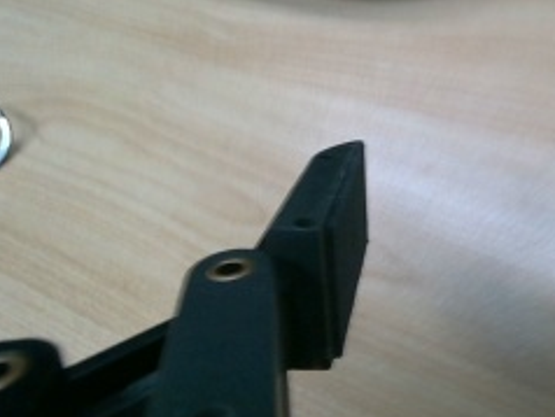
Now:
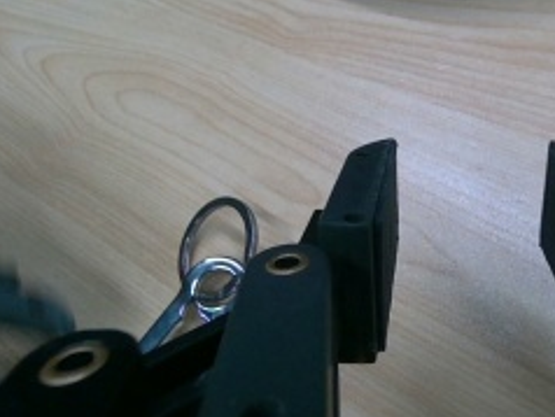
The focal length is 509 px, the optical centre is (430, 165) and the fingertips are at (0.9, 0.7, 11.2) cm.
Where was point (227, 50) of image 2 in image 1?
[153, 66]
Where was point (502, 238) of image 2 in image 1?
[459, 238]
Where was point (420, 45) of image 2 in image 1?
[359, 44]
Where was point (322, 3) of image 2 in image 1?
[252, 9]
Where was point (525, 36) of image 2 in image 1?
[465, 26]
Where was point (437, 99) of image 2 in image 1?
[380, 99]
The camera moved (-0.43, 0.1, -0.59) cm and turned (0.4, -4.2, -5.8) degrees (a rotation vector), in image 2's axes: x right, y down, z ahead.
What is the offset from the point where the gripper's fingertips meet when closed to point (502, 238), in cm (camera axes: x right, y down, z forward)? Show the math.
Same point in image 1: (459, 238)
Lens distortion: small
Without the rotation = (459, 238) rotated by (-0.4, 4.2, 5.8) degrees = (489, 247)
Shift in x = 489 - 502 = -13 px
Pixels from centre = 489 - 430 = 59 px
Depth = (focal length * move right - pixels from centre * move ahead) / shift = (509 * (-0.43) - 59 * (-0.59)) / (-13) = (-218.87 - (-34.81)) / (-13) = -184.06 / (-13) = 14.2 cm
Right of the camera = (x - centre x) * depth / focal length = (502 - 430) * 14.2 / 509 = 2.0 cm
Down from the camera = (y - centre y) * depth / focal length = (238 - 165) * 14.2 / 509 = 2.0 cm
From the fingertips = (right, down, depth) - fingertips = (2.0, 2.0, 14.2) - (0.9, 0.7, 11.2) = (1.1, 1.3, 3.0) cm
If I closed now, would that point be between the fingertips? no
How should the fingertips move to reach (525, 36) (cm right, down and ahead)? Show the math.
Same point in image 1: (465, 26)
Lens distortion: small
Without the rotation = (465, 26) rotated by (-0.4, 4.2, 5.8) degrees = (516, 35)
Shift in x = 516 - 525 = -9 px, too small to triangulate
Depth: about 18.2 cm
Right of the camera = (x - centre x) * depth / focal length = (525 - 430) * 18.2 / 509 = 3.4 cm
Down from the camera = (y - centre y) * depth / focal length = (36 - 165) * 18.2 / 509 = -4.6 cm
From the fingertips = (right, down, depth) - fingertips = (3.4, -4.6, 18.2) - (0.9, 0.7, 11.2) = (2.5, -5.3, 7.0) cm
If I closed now, would that point be between the fingertips? no
